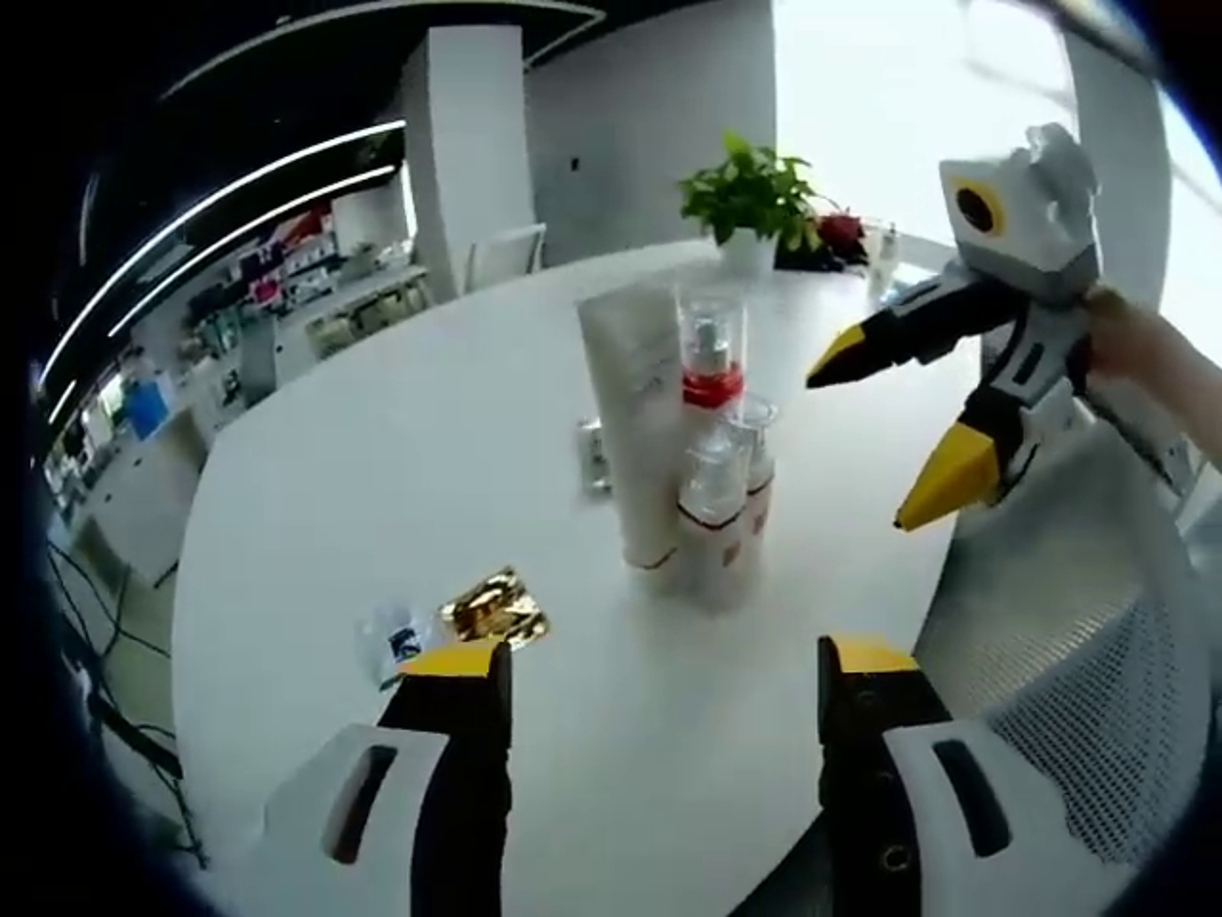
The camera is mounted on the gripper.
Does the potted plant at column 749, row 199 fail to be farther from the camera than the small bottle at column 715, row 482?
No.
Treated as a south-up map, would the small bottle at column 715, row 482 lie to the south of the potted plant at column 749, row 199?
No.
